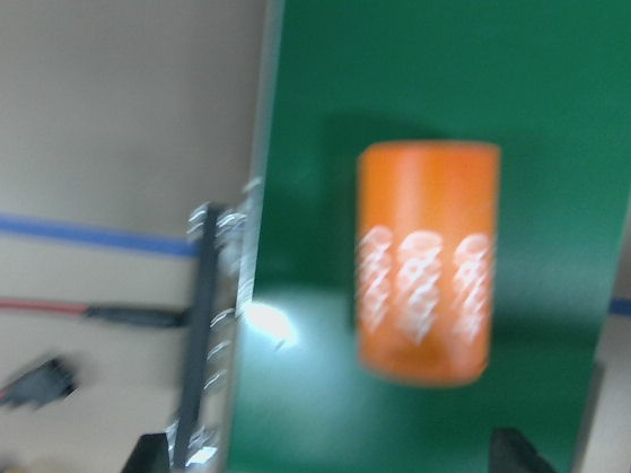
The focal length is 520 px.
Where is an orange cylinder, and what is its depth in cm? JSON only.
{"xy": [428, 193], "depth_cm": 18.3}
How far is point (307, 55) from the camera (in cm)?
20.2
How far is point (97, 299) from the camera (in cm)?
28.6
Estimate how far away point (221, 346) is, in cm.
23.2
